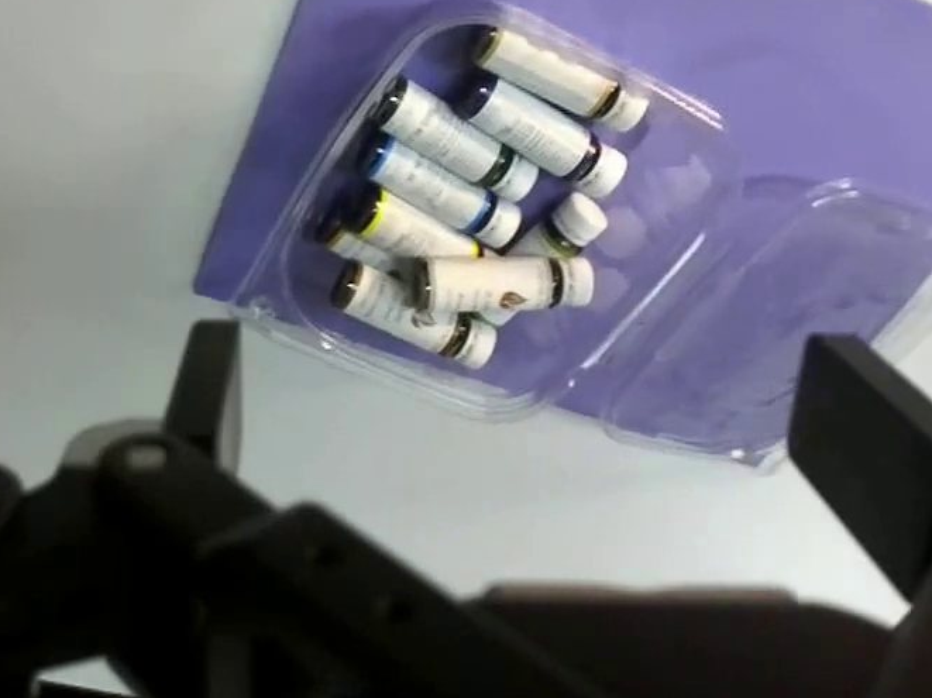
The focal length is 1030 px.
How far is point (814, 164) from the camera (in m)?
0.465
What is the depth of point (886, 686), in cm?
7.7
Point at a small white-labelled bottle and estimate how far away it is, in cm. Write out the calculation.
Position in the image: (458, 337)
Edge pixels: (337, 280), (491, 354)
Apparent size = √((491 - 337)² + (354 - 280)²) = 171 px
Physical size ≈ 8.1 cm
Depth = focal length · physical size / apparent size = 1030 · 8.1 / 171 = 48.8 cm
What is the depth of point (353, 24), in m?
0.437
